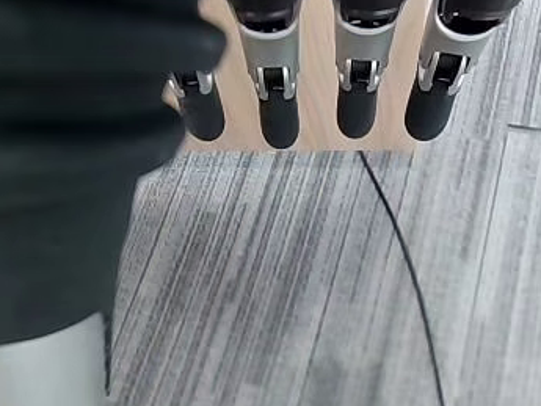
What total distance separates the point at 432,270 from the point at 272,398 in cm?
24.6

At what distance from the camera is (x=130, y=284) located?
2.158 ft

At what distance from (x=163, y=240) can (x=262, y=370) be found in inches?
8.85

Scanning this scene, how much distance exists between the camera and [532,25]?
700 millimetres

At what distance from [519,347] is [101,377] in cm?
57.5

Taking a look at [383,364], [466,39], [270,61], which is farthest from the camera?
[383,364]

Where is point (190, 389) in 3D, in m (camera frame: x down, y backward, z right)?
(0.229, -0.588, -0.099)

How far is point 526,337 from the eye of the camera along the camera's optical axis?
546mm

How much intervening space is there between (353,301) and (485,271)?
157mm

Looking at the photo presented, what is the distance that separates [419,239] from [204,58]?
1.906 feet

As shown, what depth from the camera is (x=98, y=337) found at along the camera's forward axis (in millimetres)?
67

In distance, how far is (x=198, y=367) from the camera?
0.60 m

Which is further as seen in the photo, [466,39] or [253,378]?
[253,378]

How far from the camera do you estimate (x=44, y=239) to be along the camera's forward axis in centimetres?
5.4

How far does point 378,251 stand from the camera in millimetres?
614

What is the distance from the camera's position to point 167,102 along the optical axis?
61 millimetres

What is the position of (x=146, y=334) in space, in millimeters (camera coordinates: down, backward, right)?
(171, -626, -162)

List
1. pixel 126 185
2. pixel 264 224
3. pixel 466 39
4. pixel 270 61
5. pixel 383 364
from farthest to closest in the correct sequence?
pixel 264 224 > pixel 383 364 > pixel 270 61 > pixel 466 39 > pixel 126 185

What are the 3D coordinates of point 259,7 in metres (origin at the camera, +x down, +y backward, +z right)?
(-0.042, -0.111, -0.003)

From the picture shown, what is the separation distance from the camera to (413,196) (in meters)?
0.63

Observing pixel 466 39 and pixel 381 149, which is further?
pixel 381 149

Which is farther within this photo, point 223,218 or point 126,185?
point 223,218

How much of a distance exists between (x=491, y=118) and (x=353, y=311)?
309 mm
